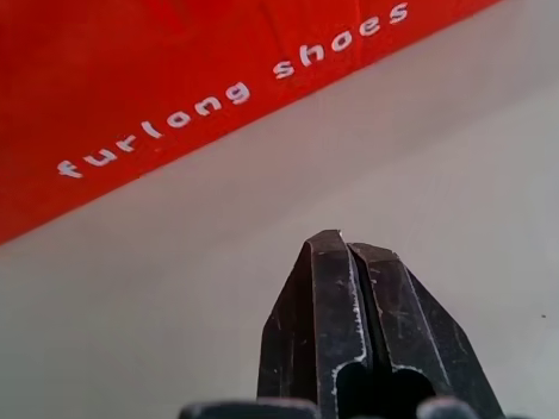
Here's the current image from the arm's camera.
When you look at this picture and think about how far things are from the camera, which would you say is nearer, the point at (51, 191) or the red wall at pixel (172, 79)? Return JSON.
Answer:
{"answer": "red wall at pixel (172, 79)"}
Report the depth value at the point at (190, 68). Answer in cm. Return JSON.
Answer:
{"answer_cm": 15}
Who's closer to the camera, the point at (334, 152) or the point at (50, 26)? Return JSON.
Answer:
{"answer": "point at (50, 26)"}
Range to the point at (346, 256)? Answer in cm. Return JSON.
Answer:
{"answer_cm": 8}
